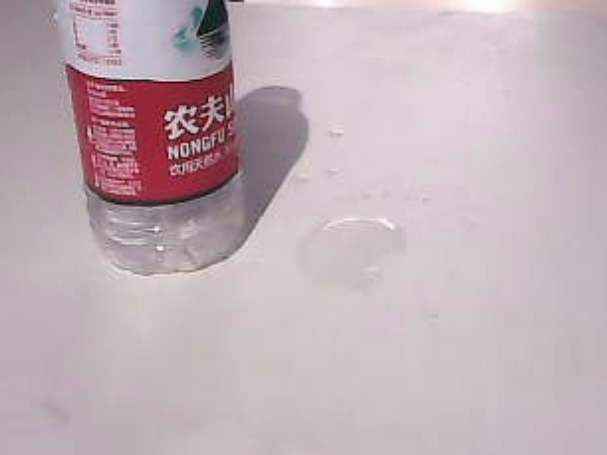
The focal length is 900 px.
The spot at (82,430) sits 31.8 cm from the camera.
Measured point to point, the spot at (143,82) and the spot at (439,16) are 37.5 cm apart.
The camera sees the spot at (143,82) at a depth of 33.1 cm.
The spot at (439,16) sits 65.4 cm from the camera.
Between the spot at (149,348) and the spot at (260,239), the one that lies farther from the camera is the spot at (260,239).
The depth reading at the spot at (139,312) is 37.0 cm.
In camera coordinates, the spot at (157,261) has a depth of 38.0 cm.
